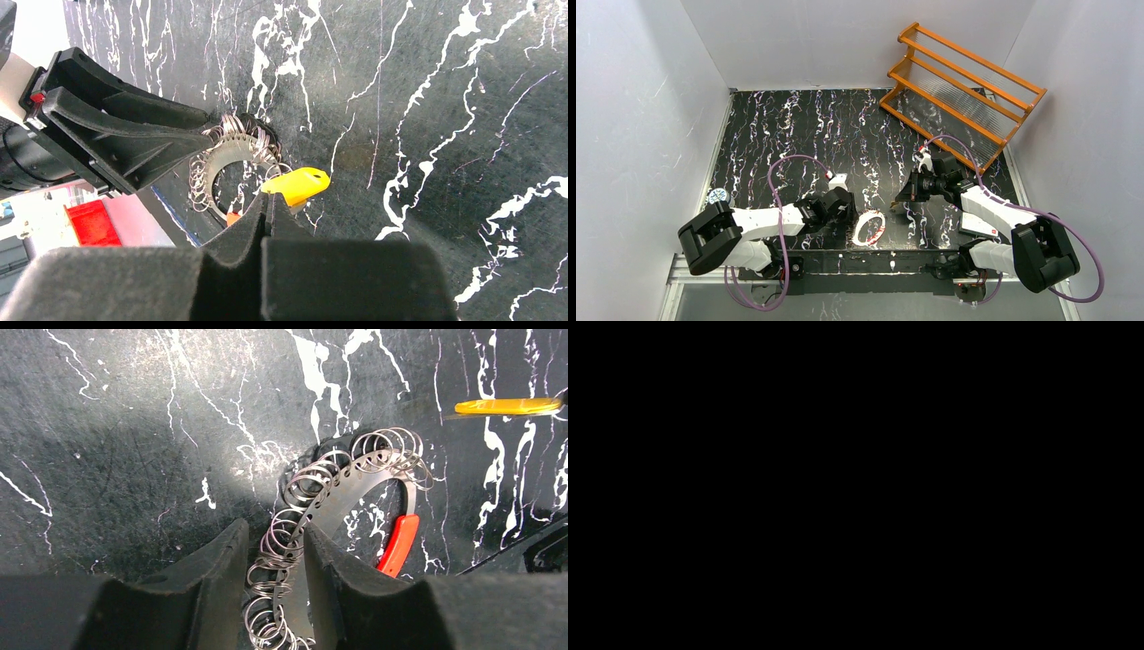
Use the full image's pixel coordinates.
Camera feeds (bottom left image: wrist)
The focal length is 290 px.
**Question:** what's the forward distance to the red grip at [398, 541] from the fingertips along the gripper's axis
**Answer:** 1.6 cm.

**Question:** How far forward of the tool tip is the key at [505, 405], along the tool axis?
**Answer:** 5.0 cm.

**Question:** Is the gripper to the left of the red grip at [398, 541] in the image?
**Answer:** Yes.

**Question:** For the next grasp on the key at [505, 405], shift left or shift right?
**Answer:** Right.

